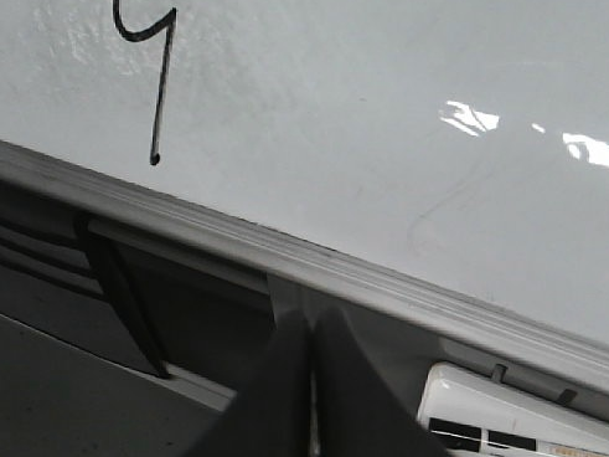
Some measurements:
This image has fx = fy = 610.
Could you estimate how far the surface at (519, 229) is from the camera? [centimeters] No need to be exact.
The range from the camera to the surface at (519, 229) is 24 centimetres.
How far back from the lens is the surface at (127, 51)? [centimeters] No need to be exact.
The estimated depth of the surface at (127, 51) from the camera is 29 centimetres.
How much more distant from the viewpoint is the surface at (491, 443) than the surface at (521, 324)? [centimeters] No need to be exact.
The extra depth of the surface at (491, 443) over the surface at (521, 324) is 12 centimetres.
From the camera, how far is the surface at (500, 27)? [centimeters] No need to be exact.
The distance from the camera to the surface at (500, 27) is 23 centimetres.
